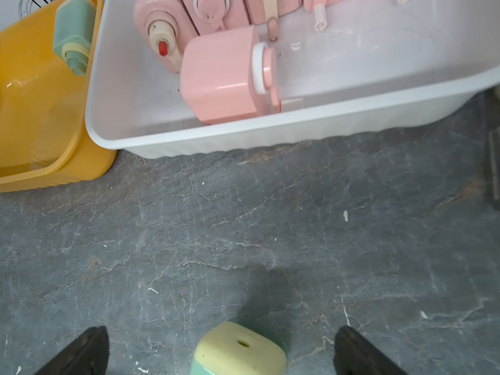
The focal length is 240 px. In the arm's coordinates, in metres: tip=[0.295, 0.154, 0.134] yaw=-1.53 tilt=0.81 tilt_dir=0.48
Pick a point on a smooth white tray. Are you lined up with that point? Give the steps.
Smooth white tray: pixel (394, 66)
Going straight down, the gripper lands at: (279, 301)
Offset right in the image: about 0.111 m
Offset up in the image: about 0.189 m
Image right, in the arm's axes = (cos(yaw), sin(yaw)) = (cos(-1.53), sin(-1.53)) = (0.041, -0.999)
Image up, in the arm's axes = (-sin(yaw), cos(yaw)) = (0.999, 0.041)
Move = offset right * image right + offset up * image up = 0.111 * (0.041, -0.999) + 0.189 * (0.999, 0.041) = (0.193, -0.103) m
Target = tip + move = (0.295, 0.154) + (0.193, -0.103) = (0.488, 0.051) m
Distance to move = sqrt(0.193^2 + (-0.103)^2) = 0.219 m
Lined up (within 0.02 m)? 0.219 >= 0.02, so no
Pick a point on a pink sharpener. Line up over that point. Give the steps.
Pink sharpener: pixel (228, 75)
Going straight down, the gripper lands at: (279, 301)
Offset right in the image: about -0.016 m
Offset up in the image: about 0.160 m
Image right, in the arm's axes = (cos(yaw), sin(yaw)) = (cos(-1.53), sin(-1.53)) = (0.041, -0.999)
Image up, in the arm's axes = (-sin(yaw), cos(yaw)) = (0.999, 0.041)
Move = offset right * image right + offset up * image up = -0.016 * (0.041, -0.999) + 0.160 * (0.999, 0.041) = (0.159, 0.023) m
Target = tip + move = (0.295, 0.154) + (0.159, 0.023) = (0.454, 0.177) m
Distance to move = sqrt(0.159^2 + 0.023^2) = 0.161 m
Lined up to begin with (within 0.02 m)? 0.161 >= 0.02, so no
